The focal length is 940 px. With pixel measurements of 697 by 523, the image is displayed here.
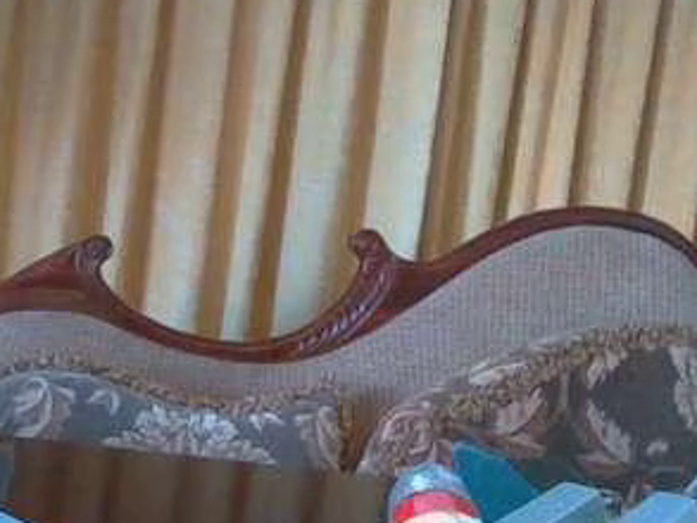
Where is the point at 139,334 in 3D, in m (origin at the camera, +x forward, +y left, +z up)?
(1.888, 0.430, -0.149)

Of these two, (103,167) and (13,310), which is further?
(103,167)

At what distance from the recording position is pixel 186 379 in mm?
1823

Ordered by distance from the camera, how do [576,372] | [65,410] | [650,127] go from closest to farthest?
1. [65,410]
2. [576,372]
3. [650,127]

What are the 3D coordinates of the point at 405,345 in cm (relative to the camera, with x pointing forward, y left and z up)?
(198.1, -11.0, -17.3)

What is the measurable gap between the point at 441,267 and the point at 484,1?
89.5 centimetres

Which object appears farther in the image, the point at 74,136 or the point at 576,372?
the point at 74,136

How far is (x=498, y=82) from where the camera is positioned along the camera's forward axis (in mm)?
2605

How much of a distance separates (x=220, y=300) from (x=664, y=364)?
110.7 centimetres

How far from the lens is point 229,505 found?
25.41 inches

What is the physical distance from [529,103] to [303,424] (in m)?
1.28

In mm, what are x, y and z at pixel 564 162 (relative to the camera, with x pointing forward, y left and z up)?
(2676, -575, 271)

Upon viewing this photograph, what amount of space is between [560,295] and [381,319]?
363 mm

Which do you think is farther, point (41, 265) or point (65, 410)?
point (41, 265)

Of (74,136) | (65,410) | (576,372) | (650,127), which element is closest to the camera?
(65,410)

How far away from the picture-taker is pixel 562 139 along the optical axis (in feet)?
8.75

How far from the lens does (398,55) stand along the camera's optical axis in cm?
249.8

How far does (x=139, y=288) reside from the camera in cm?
240.5

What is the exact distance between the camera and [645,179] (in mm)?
2731

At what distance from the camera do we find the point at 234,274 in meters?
2.46

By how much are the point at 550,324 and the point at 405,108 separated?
0.78 m

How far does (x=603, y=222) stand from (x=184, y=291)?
103.5cm

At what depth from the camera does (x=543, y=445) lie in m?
1.78
